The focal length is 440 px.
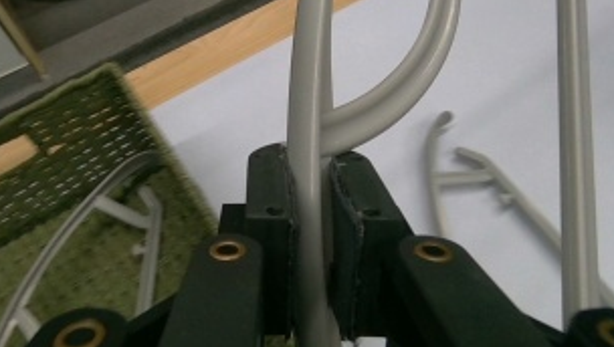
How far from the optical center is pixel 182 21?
4.819 feet

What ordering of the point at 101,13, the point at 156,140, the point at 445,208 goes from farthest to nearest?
the point at 101,13 > the point at 445,208 > the point at 156,140

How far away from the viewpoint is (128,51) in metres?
1.401

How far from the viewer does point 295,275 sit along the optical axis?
8.7cm

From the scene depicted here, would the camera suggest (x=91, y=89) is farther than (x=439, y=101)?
No

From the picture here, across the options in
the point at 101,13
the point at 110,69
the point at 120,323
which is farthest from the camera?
the point at 101,13

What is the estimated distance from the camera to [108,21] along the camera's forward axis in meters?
1.498

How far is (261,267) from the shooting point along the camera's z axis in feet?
0.226

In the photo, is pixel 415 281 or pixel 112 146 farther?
pixel 112 146

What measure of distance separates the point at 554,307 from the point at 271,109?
0.290m

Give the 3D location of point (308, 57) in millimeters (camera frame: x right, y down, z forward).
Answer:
(0, -28, 104)

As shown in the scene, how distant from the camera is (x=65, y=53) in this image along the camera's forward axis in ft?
4.639

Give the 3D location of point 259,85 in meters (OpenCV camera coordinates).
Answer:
(-0.052, -0.095, 0.468)

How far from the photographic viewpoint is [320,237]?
90 millimetres

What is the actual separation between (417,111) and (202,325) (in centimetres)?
41.1

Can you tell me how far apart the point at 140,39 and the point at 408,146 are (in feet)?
4.226

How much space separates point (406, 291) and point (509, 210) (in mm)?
345

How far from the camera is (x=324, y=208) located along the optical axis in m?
0.095

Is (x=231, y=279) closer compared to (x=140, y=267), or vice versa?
(x=231, y=279)

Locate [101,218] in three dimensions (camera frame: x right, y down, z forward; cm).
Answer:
(-18.2, 4.1, 37.4)

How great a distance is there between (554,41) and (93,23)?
1.497 metres

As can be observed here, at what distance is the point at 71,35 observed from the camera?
1468mm

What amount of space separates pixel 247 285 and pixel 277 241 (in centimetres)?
1.5
